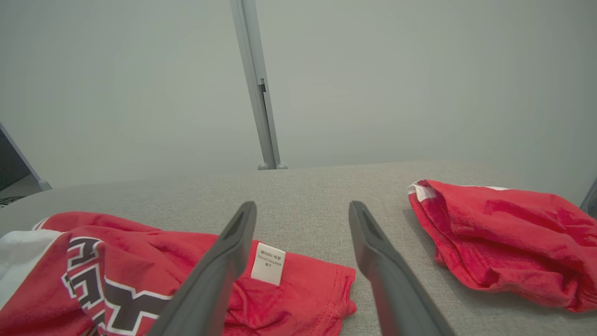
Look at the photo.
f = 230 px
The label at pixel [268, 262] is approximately 2.4 cm in width.
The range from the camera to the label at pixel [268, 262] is 18.6 cm.
